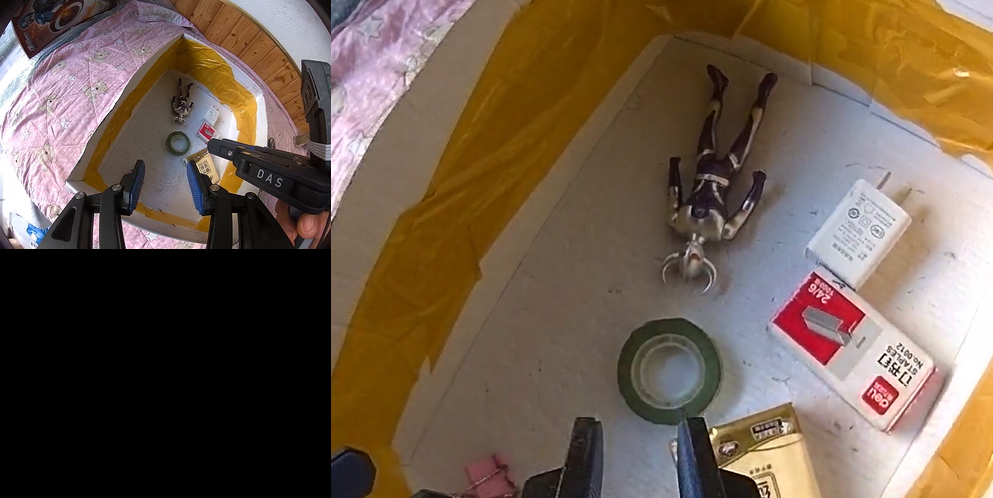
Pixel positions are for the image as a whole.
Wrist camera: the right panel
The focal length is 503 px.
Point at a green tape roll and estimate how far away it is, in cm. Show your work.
Location: (670, 370)
Edge pixels: (669, 318), (669, 425)
Size in pixels = 425 - 318 = 107 px
Real size ≈ 4.9 cm
Depth = focal length × real size / size in pixels = 503 × 4.9 / 107 = 23.0 cm
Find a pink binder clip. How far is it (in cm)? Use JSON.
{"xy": [489, 472], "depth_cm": 24.4}
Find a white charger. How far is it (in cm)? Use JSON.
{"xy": [860, 231], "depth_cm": 20.1}
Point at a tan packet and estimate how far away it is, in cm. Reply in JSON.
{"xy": [762, 448], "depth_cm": 19.1}
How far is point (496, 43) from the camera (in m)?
0.18
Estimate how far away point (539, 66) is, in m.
0.21
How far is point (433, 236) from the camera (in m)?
0.21
